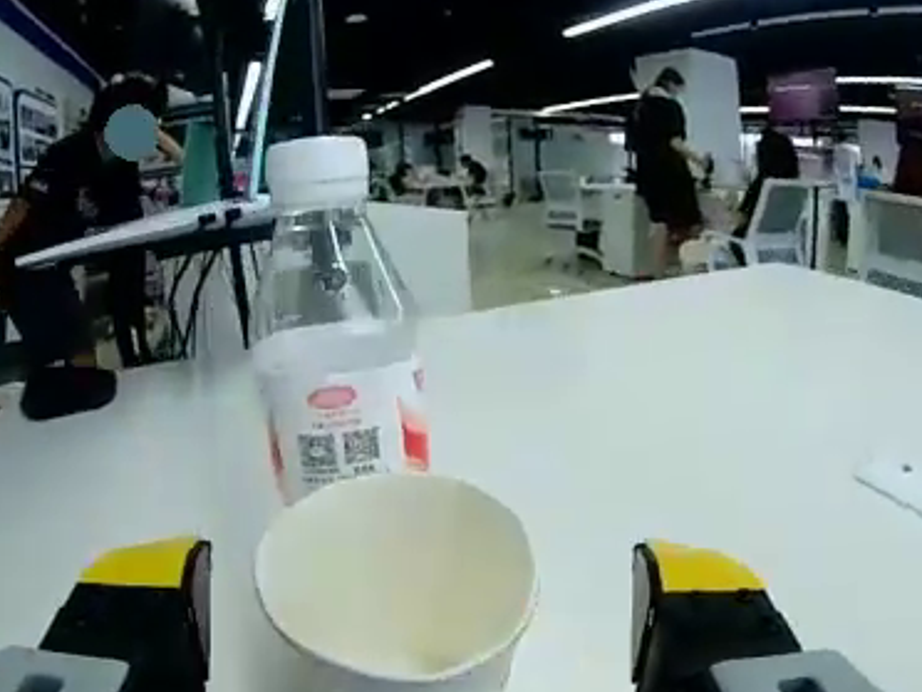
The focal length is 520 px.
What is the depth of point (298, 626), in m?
0.094
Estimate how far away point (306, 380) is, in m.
0.150
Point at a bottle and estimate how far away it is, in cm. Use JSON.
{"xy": [333, 311], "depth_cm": 15.1}
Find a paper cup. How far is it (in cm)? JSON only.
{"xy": [395, 581], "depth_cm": 11.7}
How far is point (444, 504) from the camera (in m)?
0.141
